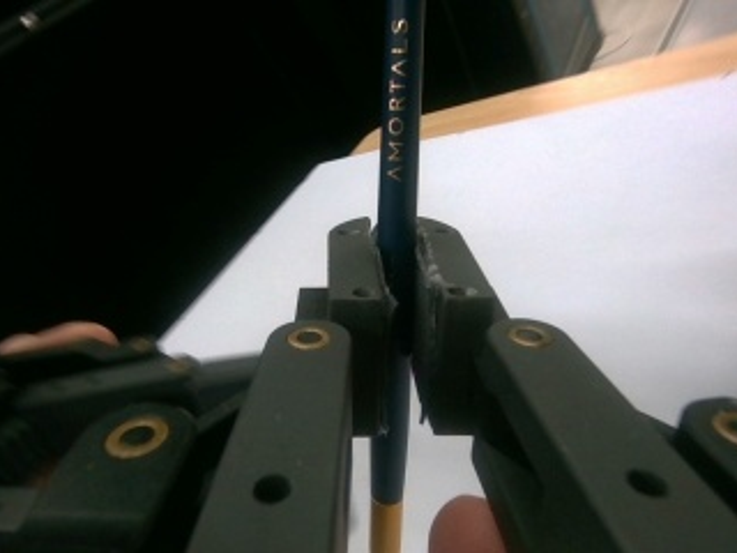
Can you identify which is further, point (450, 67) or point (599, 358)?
point (450, 67)

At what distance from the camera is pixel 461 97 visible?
1399 mm

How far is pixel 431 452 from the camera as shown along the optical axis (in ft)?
0.77

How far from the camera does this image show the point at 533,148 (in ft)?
1.25

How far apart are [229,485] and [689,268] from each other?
0.25m

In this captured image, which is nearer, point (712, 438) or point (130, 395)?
point (712, 438)

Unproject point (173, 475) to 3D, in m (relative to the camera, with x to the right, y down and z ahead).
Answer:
(-0.020, 0.021, 0.052)

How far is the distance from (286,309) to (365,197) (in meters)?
0.14

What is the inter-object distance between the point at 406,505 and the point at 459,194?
0.24 m

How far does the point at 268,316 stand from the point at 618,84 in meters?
0.35

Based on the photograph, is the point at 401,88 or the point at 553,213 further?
the point at 553,213

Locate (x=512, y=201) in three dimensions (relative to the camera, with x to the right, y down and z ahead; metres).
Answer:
(0.098, -0.051, 0.346)

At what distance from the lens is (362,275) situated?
3.52 inches

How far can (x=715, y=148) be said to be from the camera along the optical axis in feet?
0.93

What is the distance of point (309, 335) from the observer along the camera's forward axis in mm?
76

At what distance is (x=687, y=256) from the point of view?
0.788 feet

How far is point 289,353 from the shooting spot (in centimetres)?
7.0

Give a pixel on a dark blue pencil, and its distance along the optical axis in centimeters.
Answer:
(397,139), 9.8 centimeters
